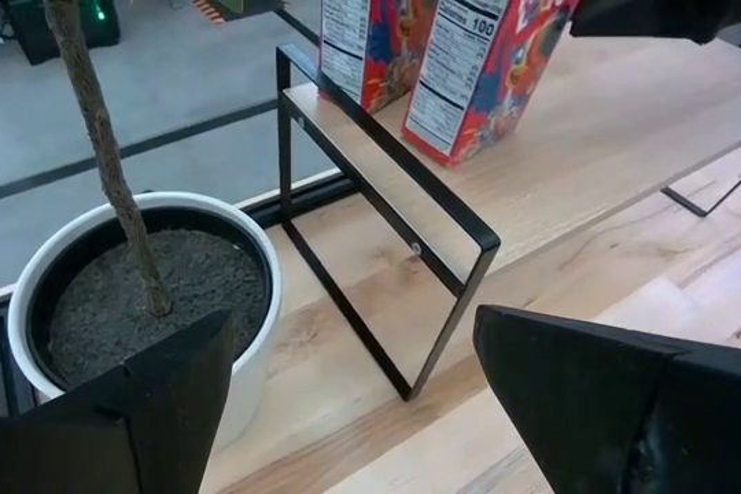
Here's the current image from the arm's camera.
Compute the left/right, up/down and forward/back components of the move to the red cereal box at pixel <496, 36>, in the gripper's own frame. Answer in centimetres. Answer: In the gripper's own frame, the offset from the fingertips to the red cereal box at pixel <496, 36> is 7.6 cm to the right, 8.0 cm up and 13.4 cm forward.
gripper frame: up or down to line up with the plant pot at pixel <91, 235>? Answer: For pointing at the plant pot at pixel <91, 235>, the required vertical shift in the gripper frame is down.
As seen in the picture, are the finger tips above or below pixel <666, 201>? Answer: The finger tips appear below pixel <666, 201> in the picture.
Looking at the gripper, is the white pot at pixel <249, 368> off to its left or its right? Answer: I'm going with left.
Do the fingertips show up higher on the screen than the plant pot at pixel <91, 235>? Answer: No.
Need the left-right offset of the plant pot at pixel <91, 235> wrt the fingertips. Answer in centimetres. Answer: Just about 13.7 cm to the left.
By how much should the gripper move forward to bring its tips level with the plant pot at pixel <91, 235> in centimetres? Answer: The plant pot at pixel <91, 235> is 14.4 cm ahead.
